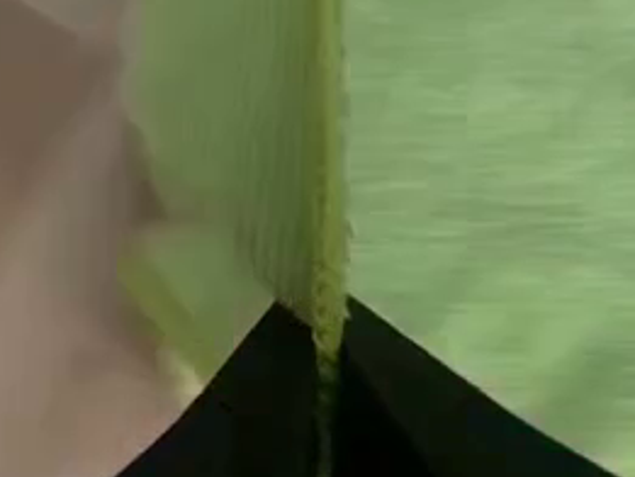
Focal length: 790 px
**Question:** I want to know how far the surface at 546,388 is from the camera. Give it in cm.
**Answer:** 20.3

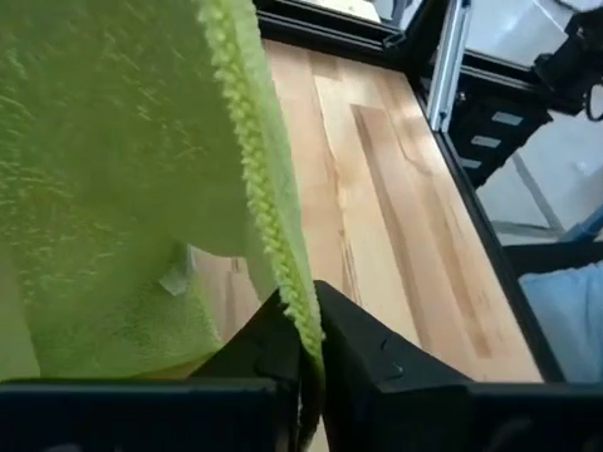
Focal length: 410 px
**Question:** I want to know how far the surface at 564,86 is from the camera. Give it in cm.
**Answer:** 56.3

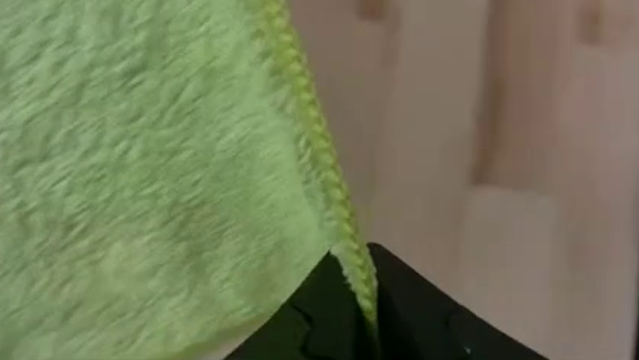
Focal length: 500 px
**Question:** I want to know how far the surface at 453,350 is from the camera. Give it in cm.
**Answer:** 6.2

